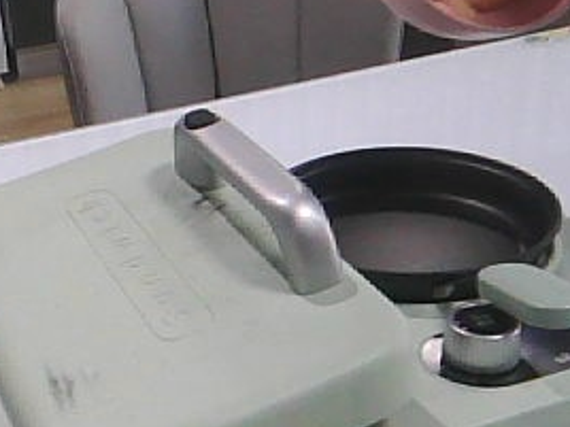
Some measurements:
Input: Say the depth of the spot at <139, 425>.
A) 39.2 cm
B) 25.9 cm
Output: A
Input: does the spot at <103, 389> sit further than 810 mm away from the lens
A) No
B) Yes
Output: A
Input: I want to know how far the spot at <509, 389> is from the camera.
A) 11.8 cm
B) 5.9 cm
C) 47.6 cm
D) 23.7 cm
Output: C
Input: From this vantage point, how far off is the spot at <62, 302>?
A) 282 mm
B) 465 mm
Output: B
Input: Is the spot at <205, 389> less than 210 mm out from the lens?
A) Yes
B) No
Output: B
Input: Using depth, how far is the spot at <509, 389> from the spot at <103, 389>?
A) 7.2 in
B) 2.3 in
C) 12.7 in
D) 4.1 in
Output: A
